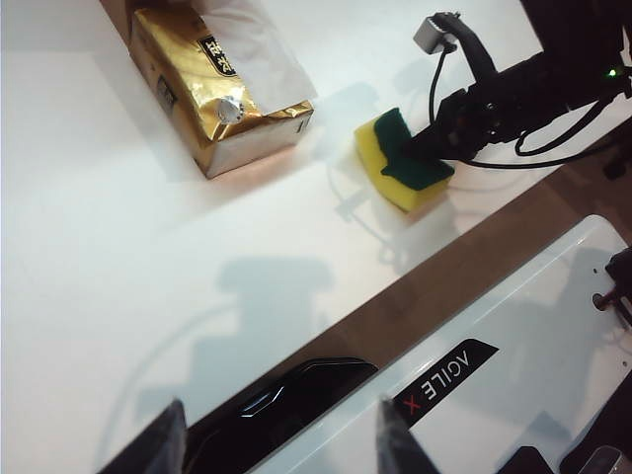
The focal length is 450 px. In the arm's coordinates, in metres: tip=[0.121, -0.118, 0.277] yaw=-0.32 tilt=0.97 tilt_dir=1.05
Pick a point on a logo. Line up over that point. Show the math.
Logo: at (422, 395)
Where the gripper would land: (204, 438)
Error right in the image ≈ 0.180 m
Error up in the image ≈ 0.039 m
Image right, in the arm's axes = (cos(yaw), sin(yaw)) = (cos(-0.32), sin(-0.32)) = (0.949, -0.315)
Image up, in the arm's axes = (-sin(yaw), cos(yaw)) = (0.315, 0.949)
Move = error right × image right + error up × image up = 0.180 × (0.949, -0.315) + 0.039 × (0.315, 0.949) = (0.183, -0.020) m
New position = tip + move = (0.121, -0.118) + (0.183, -0.020) = (0.304, -0.138) m
Distance to move = √(0.183² + (-0.020)²) = 0.184 m
Lined up before the move (within 0.02 m)? 0.184 ≥ 0.02, so no
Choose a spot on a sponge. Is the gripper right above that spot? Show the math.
Sponge: at (409, 182)
Where the gripper would land: (204, 438)
Error right in the image ≈ 0.166 m
Error up in the image ≈ 0.237 m
Image right, in the arm's axes = (cos(yaw), sin(yaw)) = (cos(-0.32), sin(-0.32)) = (0.949, -0.315)
Image up, in the arm's axes = (-sin(yaw), cos(yaw)) = (0.315, 0.949)
Move = error right × image right + error up × image up = 0.166 × (0.949, -0.315) + 0.237 × (0.315, 0.949) = (0.232, 0.173) m
New position = tip + move = (0.121, -0.118) + (0.232, 0.173) = (0.353, 0.055) m
Distance to move = √(0.232² + 0.173²) = 0.289 m
Lined up (within 0.02 m)? 0.289 ≥ 0.02, so no
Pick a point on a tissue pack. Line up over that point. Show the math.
Tissue pack: at (183, 63)
Where the gripper would land: (204, 438)
Error right in the image ≈ -0.057 m
Error up in the image ≈ 0.267 m
Image right, in the arm's axes = (cos(yaw), sin(yaw)) = (cos(-0.32), sin(-0.32)) = (0.949, -0.315)
Image up, in the arm's axes = (-sin(yaw), cos(yaw)) = (0.315, 0.949)
Move = error right × image right + error up × image up = -0.057 × (0.949, -0.315) + 0.267 × (0.315, 0.949) = (0.030, 0.271) m
New position = tip + move = (0.121, -0.118) + (0.030, 0.271) = (0.151, 0.153) m
Distance to move = √(0.030² + 0.271²) = 0.273 m
Lined up before the move (within 0.02 m)? 0.273 ≥ 0.02, so no
